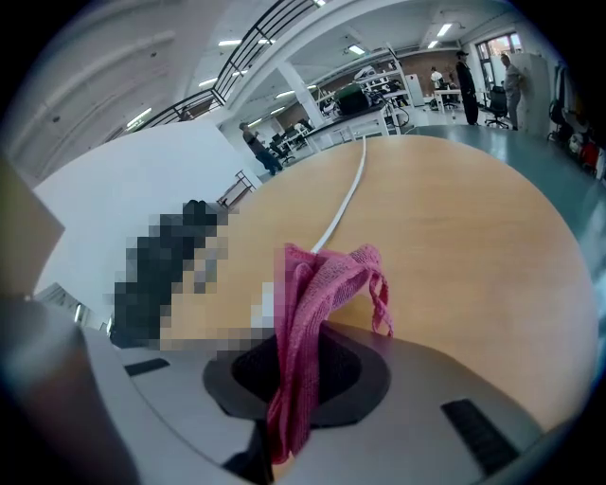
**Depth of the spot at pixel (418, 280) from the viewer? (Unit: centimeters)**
11.2 cm from the camera.

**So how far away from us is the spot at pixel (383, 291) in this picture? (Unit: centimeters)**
The spot at pixel (383, 291) sits about 11.7 cm away.

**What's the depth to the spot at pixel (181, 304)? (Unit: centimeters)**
I'd estimate 37.5 cm.

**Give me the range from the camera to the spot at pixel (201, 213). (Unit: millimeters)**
Around 2126 mm.

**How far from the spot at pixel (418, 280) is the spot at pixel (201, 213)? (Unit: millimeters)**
~2771 mm

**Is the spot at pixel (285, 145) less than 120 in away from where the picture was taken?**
no

